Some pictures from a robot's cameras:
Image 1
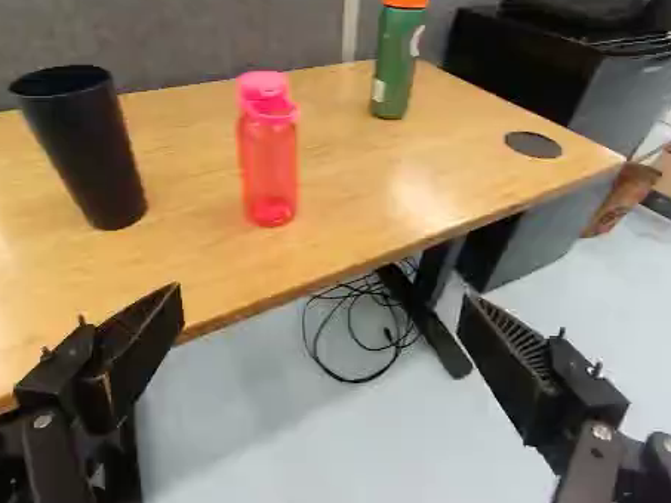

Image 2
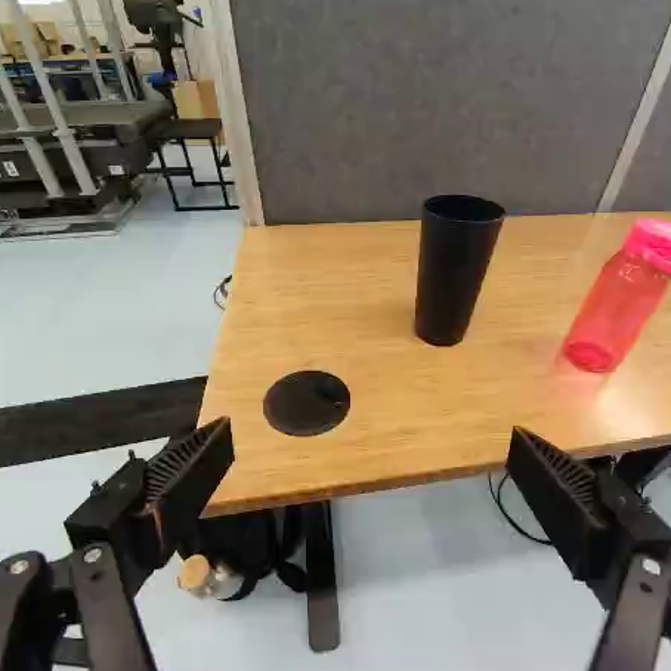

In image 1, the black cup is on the left.
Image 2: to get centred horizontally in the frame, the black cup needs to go left.
